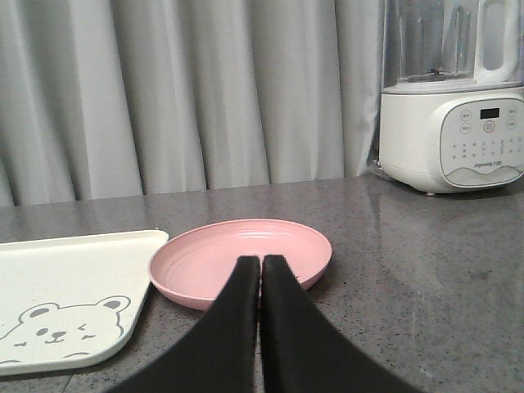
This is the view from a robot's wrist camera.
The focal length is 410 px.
With respect to the tray at (x=77, y=290), the pink plate at (x=191, y=268) is positioned to the right in the frame.
best vertical move in the frame to get away from the tray at (x=77, y=290): up
